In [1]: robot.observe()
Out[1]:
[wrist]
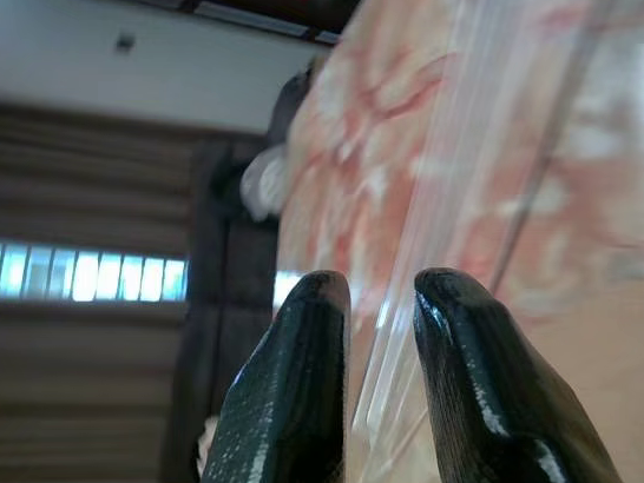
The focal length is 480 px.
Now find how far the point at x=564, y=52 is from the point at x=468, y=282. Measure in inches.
5.6

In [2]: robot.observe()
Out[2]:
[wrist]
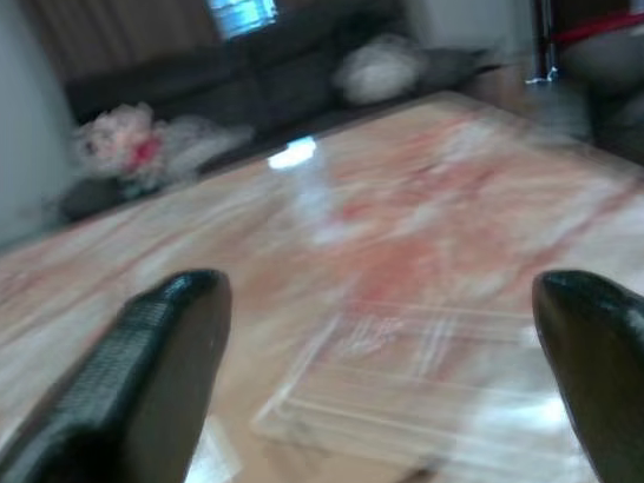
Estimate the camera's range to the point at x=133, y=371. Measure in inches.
2.5

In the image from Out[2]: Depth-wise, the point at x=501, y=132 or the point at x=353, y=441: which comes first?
point at x=353, y=441

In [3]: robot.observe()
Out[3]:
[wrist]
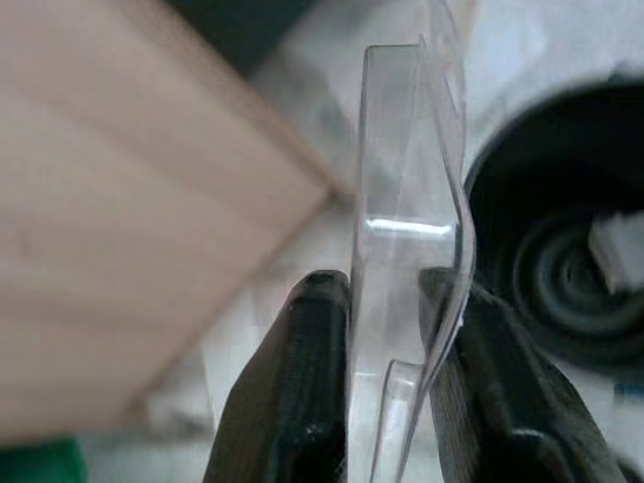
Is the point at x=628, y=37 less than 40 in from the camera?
Yes

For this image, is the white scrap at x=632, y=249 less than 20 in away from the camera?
No

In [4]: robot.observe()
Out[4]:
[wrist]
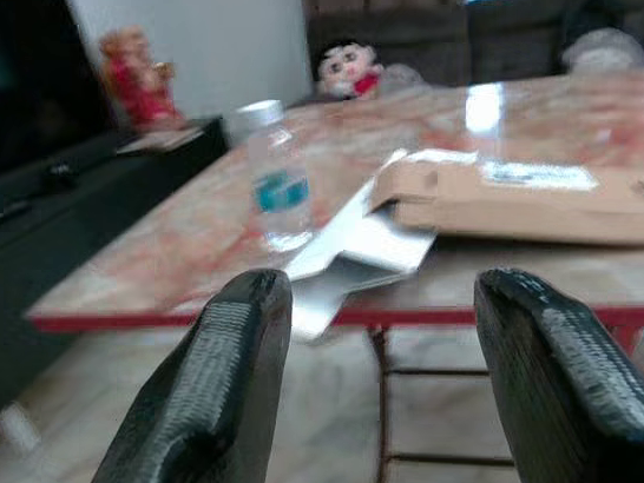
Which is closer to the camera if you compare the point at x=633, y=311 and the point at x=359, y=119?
point at x=633, y=311

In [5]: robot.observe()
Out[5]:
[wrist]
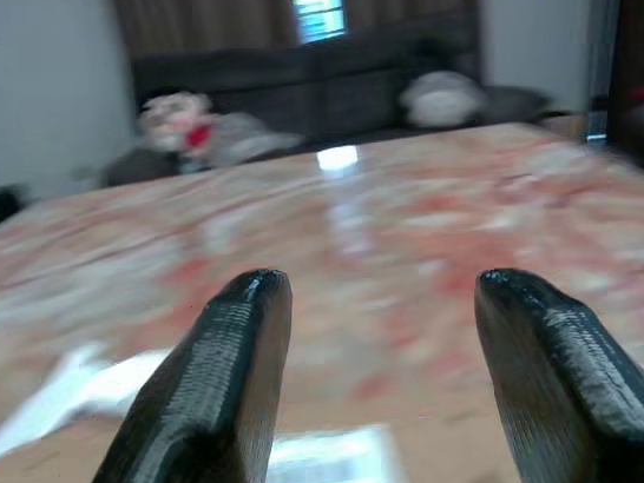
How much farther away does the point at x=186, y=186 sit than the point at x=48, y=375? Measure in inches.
19.3

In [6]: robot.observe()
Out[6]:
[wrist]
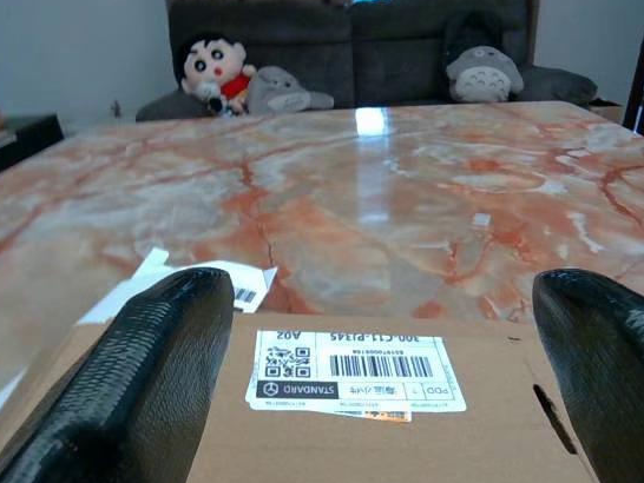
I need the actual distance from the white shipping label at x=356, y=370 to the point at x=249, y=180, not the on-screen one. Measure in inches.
14.4

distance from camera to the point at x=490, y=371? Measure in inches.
9.0

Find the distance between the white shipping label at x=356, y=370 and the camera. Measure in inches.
8.8

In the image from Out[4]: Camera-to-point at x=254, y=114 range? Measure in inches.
15.6

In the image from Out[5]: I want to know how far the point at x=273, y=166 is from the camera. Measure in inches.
33.6

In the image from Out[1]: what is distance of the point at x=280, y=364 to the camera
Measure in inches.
2.5

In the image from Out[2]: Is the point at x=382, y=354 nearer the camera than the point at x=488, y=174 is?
Yes

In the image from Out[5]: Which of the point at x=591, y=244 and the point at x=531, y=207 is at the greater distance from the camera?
point at x=531, y=207

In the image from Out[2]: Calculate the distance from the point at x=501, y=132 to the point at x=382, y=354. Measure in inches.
15.9

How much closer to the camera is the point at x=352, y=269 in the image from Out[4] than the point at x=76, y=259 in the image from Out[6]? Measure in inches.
2.7

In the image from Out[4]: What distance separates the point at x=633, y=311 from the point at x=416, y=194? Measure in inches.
6.7

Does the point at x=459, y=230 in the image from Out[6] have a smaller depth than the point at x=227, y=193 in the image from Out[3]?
Yes

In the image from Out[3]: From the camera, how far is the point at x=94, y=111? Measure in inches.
15.9

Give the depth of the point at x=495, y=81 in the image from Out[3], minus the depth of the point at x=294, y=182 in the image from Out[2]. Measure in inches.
5.5

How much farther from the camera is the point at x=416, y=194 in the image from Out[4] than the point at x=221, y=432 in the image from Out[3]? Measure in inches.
12.4

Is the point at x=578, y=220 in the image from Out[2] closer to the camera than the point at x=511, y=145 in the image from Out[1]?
No

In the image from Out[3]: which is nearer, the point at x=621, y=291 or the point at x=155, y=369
point at x=621, y=291

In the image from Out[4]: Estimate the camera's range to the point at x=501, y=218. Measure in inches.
14.1

